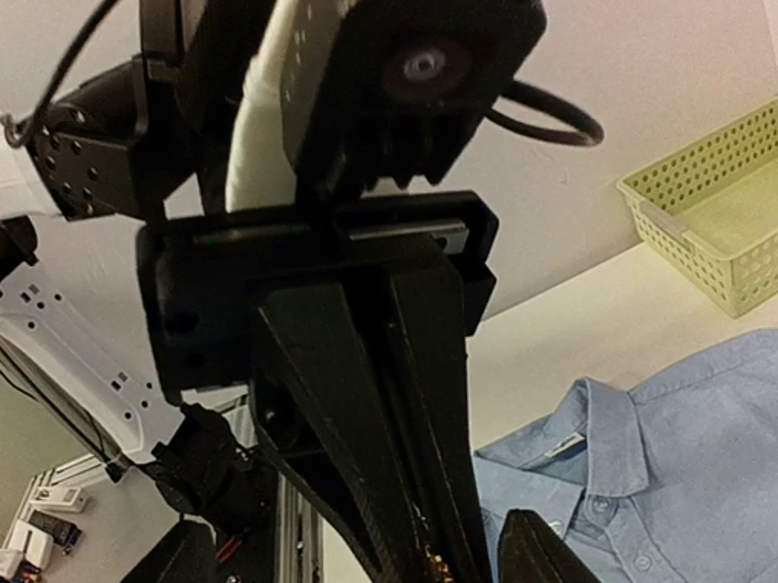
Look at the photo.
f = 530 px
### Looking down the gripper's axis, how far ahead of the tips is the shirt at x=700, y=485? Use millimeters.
147 mm

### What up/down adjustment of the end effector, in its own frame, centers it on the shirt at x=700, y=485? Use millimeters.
Down 186 mm

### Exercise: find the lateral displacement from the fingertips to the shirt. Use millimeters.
Right 257 mm

